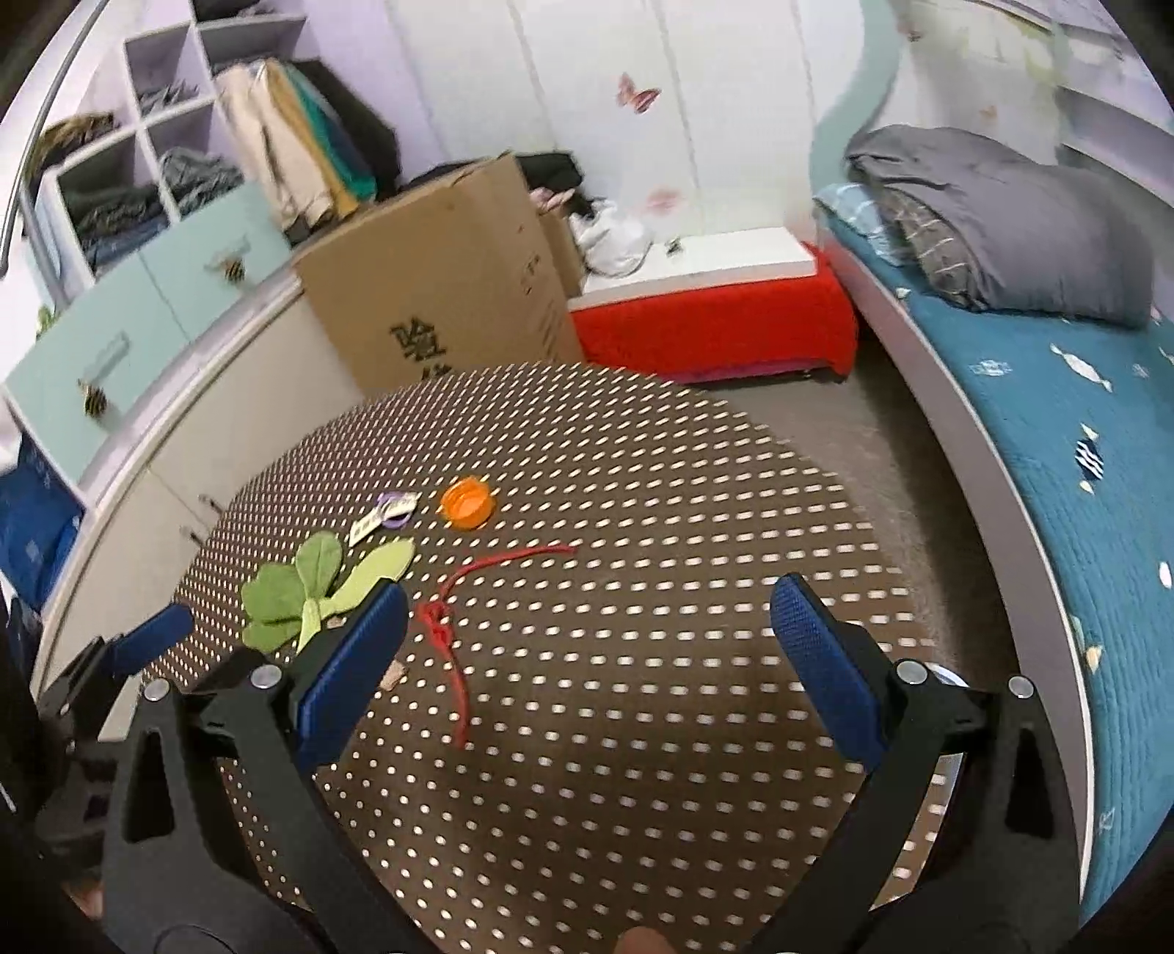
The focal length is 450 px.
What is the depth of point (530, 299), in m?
0.875
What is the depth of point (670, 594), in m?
0.190
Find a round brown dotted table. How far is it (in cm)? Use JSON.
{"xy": [660, 771], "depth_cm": 13.6}
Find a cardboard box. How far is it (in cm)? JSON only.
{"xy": [439, 279], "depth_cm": 76.7}
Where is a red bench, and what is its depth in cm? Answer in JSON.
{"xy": [712, 323], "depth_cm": 114.9}
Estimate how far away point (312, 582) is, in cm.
23.4
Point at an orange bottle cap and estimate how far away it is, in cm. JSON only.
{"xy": [467, 501], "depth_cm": 25.0}
